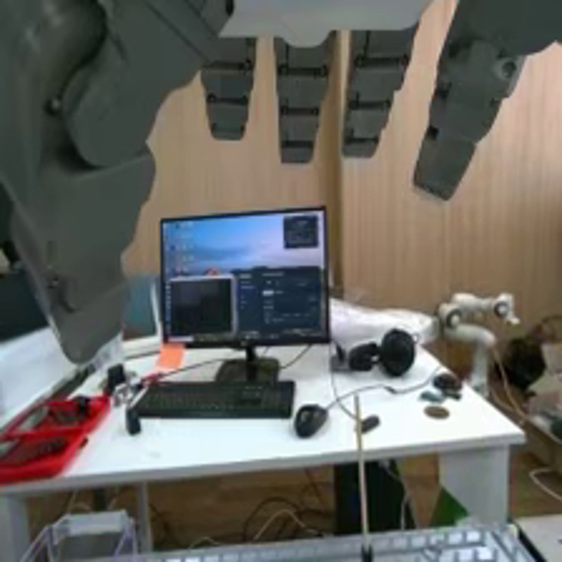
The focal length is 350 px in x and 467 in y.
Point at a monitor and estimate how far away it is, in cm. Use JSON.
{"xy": [247, 282], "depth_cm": 106.4}
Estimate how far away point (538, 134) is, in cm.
256.1
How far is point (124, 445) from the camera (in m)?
0.781
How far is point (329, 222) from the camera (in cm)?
263.7
